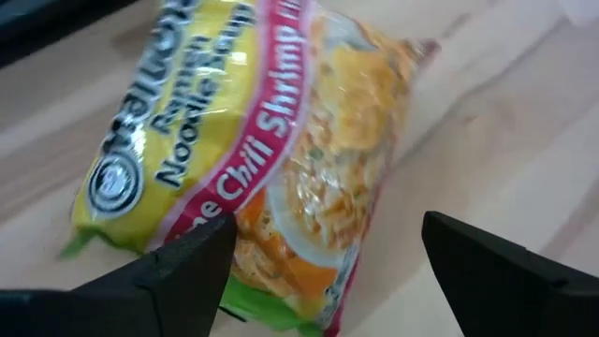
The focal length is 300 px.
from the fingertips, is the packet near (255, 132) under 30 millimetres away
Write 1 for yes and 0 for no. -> 0
